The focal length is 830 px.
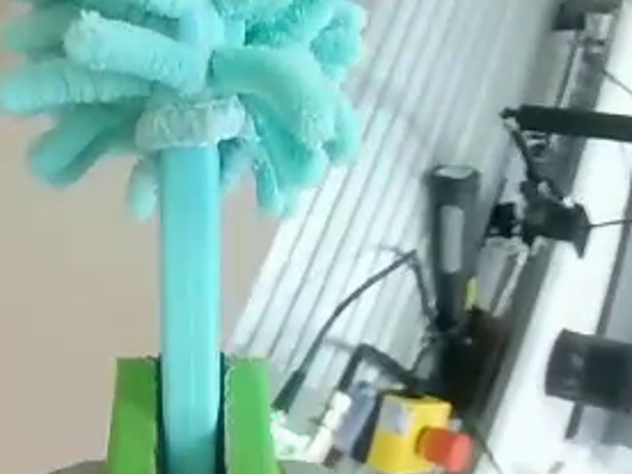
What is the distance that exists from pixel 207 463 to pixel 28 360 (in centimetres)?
19.8

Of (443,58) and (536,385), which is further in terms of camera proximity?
(536,385)

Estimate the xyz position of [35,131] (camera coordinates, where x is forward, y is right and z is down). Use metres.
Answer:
(0.284, -0.099, -0.038)

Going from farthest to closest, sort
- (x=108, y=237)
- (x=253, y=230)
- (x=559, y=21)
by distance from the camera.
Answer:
(x=559, y=21) > (x=253, y=230) > (x=108, y=237)

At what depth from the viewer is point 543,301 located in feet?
2.862

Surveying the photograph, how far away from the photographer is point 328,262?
70.4 cm

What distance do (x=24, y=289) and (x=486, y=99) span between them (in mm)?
679

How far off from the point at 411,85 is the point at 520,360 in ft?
1.021

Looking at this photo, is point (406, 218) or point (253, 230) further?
point (406, 218)

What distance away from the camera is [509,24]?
90.4 centimetres

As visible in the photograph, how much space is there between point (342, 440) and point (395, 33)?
0.372 metres

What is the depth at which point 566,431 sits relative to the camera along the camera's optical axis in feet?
3.254

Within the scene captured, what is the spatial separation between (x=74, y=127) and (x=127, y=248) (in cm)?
21.4

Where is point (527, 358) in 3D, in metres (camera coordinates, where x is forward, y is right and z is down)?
(0.866, 0.227, 0.129)

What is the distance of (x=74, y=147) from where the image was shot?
127 mm

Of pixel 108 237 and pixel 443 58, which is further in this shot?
pixel 443 58

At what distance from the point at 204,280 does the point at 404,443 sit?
0.682 metres

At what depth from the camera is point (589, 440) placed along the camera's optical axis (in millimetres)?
1057

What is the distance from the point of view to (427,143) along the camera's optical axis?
2.623ft

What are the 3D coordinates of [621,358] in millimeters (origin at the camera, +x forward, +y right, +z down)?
(892, 346, 136)

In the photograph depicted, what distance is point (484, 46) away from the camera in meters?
0.861

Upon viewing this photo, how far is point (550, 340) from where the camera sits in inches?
35.33

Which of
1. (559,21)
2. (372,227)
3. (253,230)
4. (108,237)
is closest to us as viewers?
(108,237)
